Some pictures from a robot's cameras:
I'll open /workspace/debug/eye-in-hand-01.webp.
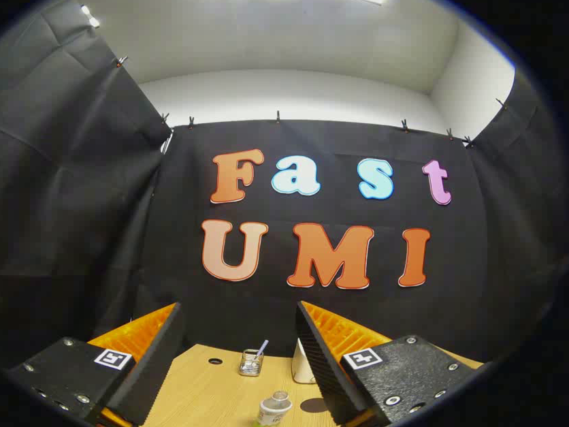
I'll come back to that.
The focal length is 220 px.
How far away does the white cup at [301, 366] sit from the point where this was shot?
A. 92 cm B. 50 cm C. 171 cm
B
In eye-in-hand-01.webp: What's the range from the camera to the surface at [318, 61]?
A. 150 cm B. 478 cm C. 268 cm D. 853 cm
A
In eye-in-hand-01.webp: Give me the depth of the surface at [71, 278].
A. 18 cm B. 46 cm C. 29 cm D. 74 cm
B
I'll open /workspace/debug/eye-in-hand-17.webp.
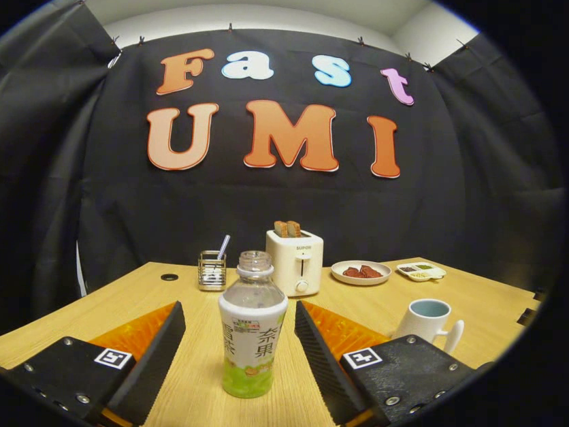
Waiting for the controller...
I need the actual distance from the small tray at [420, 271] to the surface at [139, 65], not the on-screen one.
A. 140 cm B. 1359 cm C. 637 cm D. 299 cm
A
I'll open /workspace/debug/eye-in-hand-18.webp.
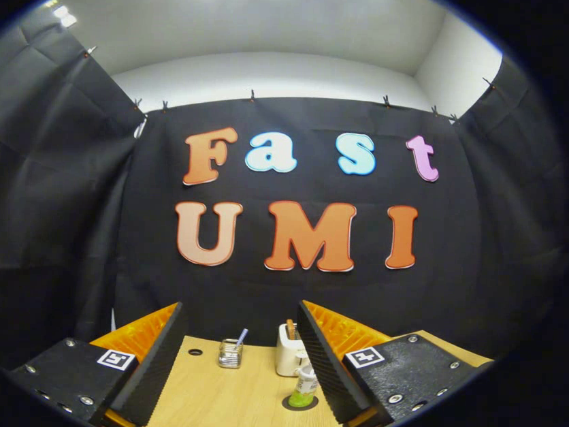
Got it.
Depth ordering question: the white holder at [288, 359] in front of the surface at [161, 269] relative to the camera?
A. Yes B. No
A
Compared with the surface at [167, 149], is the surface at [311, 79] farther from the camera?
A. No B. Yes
B
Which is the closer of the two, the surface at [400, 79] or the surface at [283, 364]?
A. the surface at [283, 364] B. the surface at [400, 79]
A
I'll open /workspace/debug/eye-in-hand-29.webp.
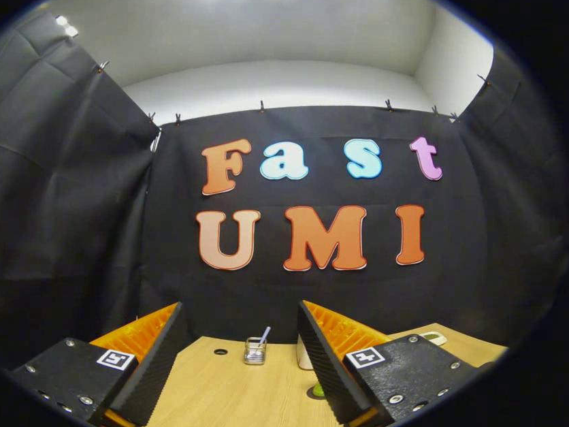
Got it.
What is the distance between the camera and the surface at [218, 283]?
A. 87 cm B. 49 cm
A
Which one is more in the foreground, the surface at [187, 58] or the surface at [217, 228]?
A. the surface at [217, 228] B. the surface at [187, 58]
A
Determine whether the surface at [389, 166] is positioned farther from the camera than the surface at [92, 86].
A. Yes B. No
A
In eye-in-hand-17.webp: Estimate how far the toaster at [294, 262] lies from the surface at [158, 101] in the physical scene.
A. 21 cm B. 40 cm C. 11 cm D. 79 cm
D
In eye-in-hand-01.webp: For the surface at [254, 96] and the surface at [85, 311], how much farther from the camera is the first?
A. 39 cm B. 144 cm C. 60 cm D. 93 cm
D
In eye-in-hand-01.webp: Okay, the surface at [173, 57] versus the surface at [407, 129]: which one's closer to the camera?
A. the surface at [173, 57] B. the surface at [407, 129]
B
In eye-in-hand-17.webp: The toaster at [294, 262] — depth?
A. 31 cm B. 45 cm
B
